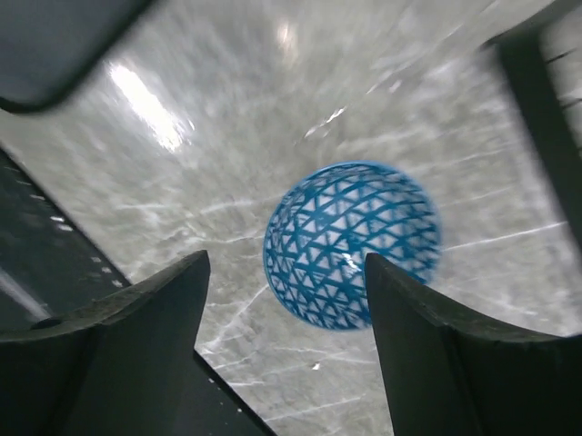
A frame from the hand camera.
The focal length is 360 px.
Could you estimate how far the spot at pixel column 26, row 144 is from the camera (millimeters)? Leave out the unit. 252
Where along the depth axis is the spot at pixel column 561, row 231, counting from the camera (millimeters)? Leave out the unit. 305
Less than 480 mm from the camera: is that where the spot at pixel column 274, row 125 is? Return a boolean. true
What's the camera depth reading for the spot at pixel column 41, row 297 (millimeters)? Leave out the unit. 281
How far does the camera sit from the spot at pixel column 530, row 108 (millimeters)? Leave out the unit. 272
